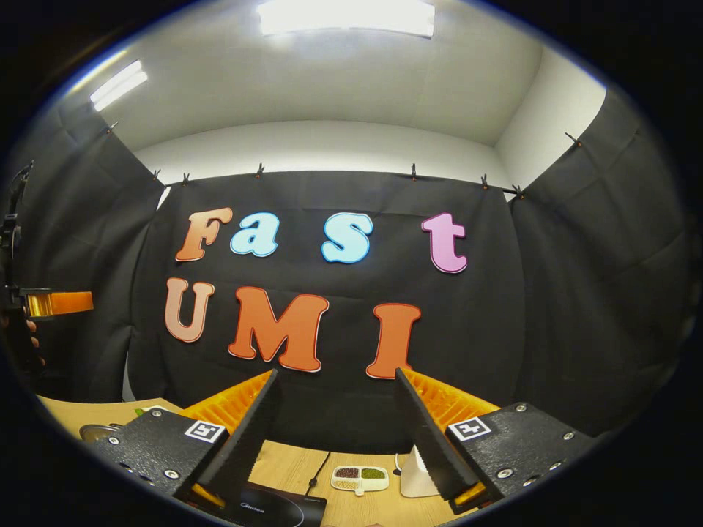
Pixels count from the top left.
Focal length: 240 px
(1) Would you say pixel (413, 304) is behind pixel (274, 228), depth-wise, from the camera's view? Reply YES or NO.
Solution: NO
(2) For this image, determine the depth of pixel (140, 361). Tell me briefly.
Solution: About 63.6cm from the camera.
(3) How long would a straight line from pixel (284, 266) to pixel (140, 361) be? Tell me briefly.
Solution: Straight line: 82.8cm.
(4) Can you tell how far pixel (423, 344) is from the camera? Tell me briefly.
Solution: The camera is 62.9cm from pixel (423, 344).
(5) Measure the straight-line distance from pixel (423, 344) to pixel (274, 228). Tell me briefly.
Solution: They're about 62.0cm apart.
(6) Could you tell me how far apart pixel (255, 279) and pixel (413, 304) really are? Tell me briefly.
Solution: I'd say 49.2cm.
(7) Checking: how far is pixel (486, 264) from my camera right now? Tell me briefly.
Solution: Close to 69.4cm.
